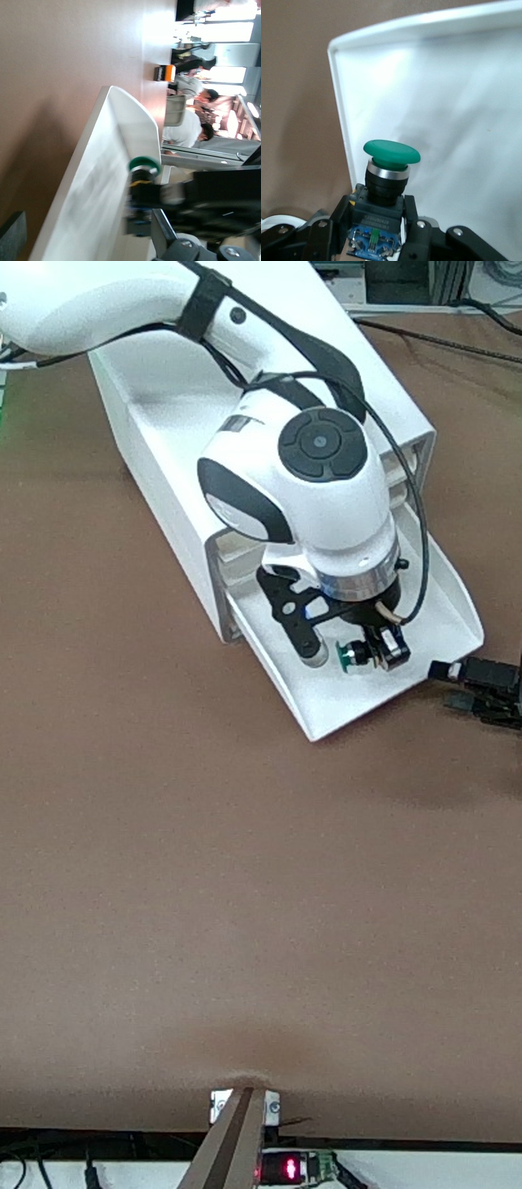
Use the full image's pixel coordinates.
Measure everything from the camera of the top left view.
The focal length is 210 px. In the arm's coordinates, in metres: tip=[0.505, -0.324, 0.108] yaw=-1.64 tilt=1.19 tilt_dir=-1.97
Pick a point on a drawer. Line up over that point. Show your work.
Drawer: at (90, 181)
Where the gripper would land: (61, 206)
Gap right in the picture ≈ 0.079 m
Gap up in the picture ≈ -0.031 m, after correcting for the viewing angle (in raw pixels, the point is above the landing spot)
Picture right, in the arm's axes = (cos(yaw), sin(yaw)) = (cos(-1.64), sin(-1.64)) = (-0.069, -0.998)
Picture up, in the arm's axes = (-sin(yaw), cos(yaw)) = (0.998, -0.069)
Move = gap right × picture right + gap up × picture up = 0.079 × (-0.069, -0.998) + (-0.031) × (0.998, -0.069) = (-0.036, -0.077) m
New position = tip + move = (0.505, -0.324) + (-0.036, -0.077) = (0.469, -0.401) m
Length of the move = √((-0.036)² + (-0.077)²) = 0.085 m
Lined up to begin with (within 0.02 m)? 0.085 ≥ 0.02, so no
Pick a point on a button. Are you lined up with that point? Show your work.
Button: at (143, 165)
Where the gripper would land: (61, 206)
Gap right in the picture ≈ 0.126 m
Gap up in the picture ≈ -0.022 m, after correcting for the viewing angle (in raw pixels, the point is above the landing spot)
Picture right, in the arm's axes = (cos(yaw), sin(yaw)) = (cos(-1.64), sin(-1.64)) = (-0.069, -0.998)
Picture up, in the arm's axes = (-sin(yaw), cos(yaw)) = (0.998, -0.069)
Move = gap right × picture right + gap up × picture up = 0.126 × (-0.069, -0.998) + (-0.022) × (0.998, -0.069) = (-0.031, -0.124) m
New position = tip + move = (0.505, -0.324) + (-0.031, -0.124) = (0.474, -0.448) m
Length of the move = √((-0.031)² + (-0.124)²) = 0.128 m
Lined up (within 0.02 m)? 0.128 ≥ 0.02, so no
